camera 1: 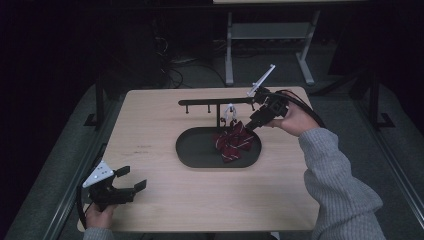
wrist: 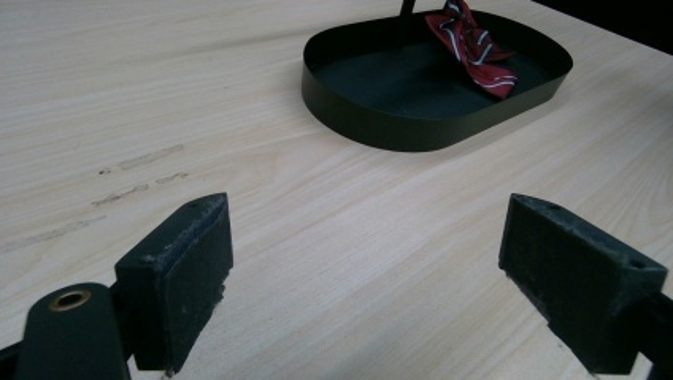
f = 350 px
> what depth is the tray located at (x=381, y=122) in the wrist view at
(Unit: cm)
24.3 centimeters
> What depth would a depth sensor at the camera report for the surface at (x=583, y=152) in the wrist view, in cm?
28.6 centimeters
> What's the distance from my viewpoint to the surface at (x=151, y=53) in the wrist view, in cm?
31.1 centimeters
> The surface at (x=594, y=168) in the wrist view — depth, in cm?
27.3 centimeters
